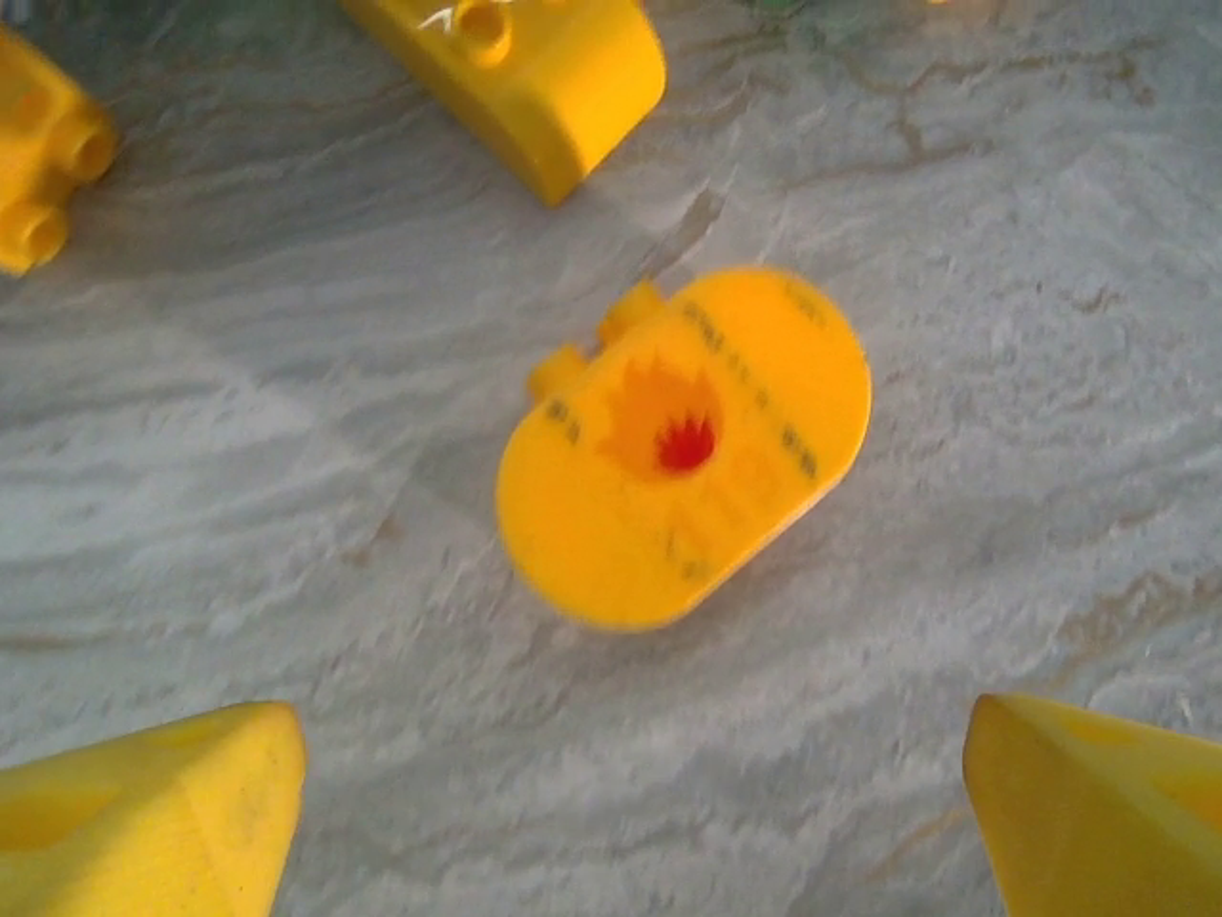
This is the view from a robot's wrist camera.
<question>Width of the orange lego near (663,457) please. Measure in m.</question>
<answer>about 0.038 meters</answer>
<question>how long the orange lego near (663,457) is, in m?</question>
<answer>about 0.062 meters</answer>
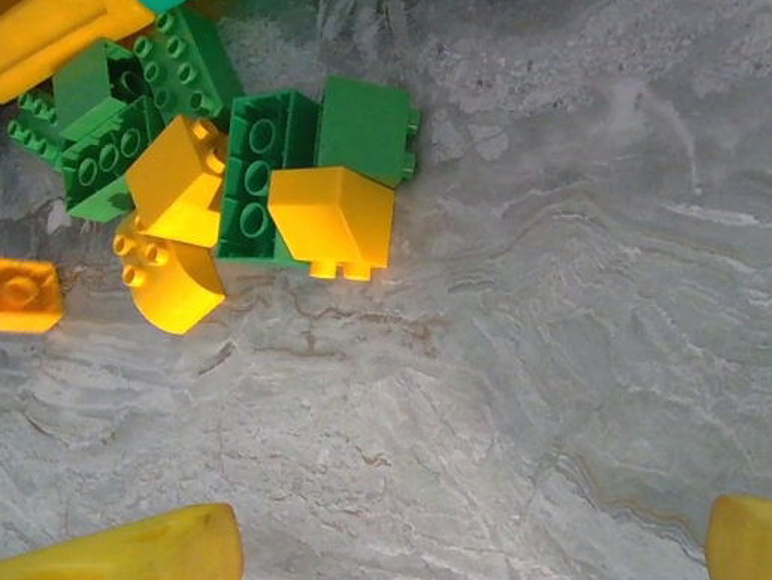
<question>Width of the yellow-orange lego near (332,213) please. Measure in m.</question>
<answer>about 0.041 meters</answer>
